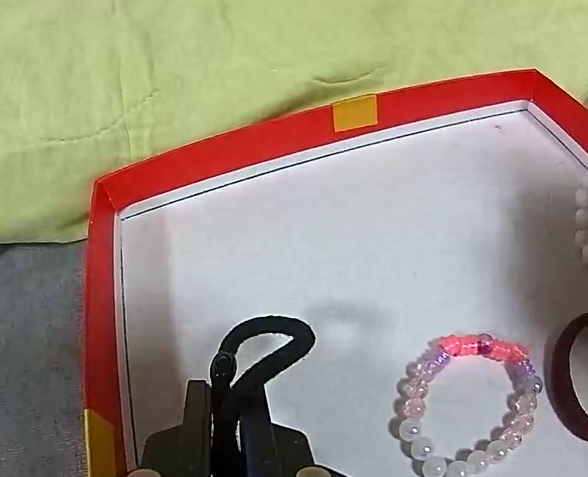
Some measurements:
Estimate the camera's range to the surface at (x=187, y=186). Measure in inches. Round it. 9
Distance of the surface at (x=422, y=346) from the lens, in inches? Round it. 6
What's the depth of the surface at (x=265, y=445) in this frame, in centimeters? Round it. 9
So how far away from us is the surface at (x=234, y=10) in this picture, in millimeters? 233
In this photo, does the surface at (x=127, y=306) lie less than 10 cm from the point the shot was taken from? no
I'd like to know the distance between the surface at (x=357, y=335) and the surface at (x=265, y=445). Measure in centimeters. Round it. 8
